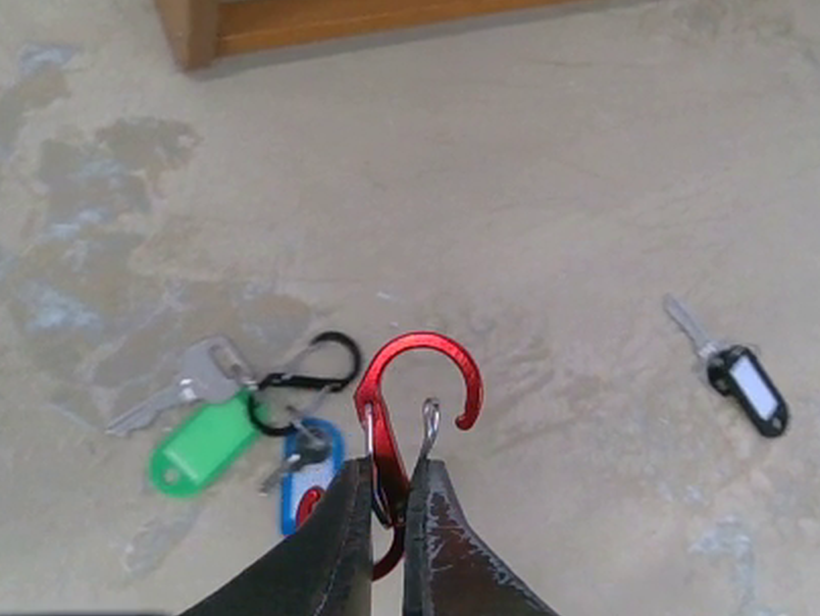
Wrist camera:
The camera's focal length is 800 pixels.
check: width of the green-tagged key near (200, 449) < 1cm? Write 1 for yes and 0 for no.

0

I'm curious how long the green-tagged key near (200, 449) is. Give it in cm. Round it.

4

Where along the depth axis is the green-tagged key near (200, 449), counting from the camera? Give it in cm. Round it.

28

